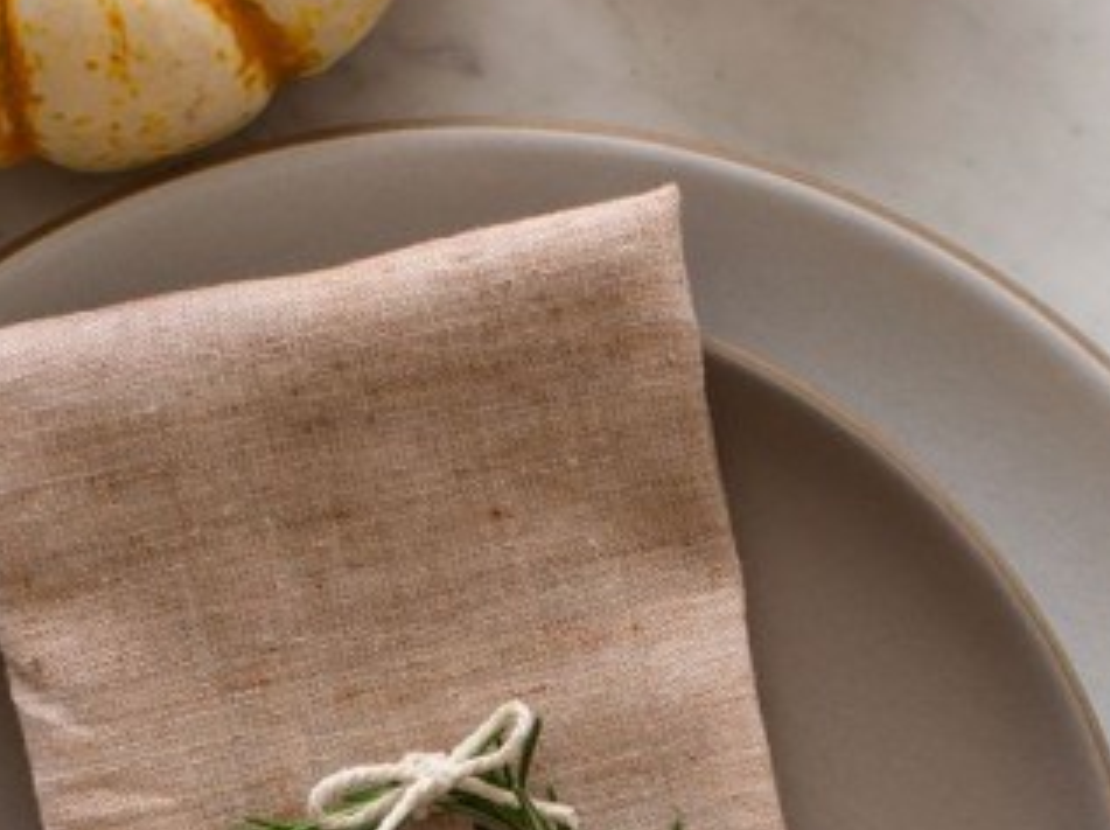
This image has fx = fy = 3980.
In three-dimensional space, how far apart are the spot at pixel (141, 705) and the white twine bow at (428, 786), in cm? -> ~4.7 cm
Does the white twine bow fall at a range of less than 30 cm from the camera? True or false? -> False
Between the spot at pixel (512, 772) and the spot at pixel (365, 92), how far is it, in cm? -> Roughly 13.1 cm in a straight line.
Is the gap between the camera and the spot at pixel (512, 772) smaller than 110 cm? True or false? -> True
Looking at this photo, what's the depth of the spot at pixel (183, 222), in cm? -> It's 63.0 cm away.
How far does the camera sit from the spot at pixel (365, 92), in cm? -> It's 66.6 cm away.
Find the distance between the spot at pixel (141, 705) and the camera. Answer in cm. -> Roughly 61.1 cm from the viewpoint.
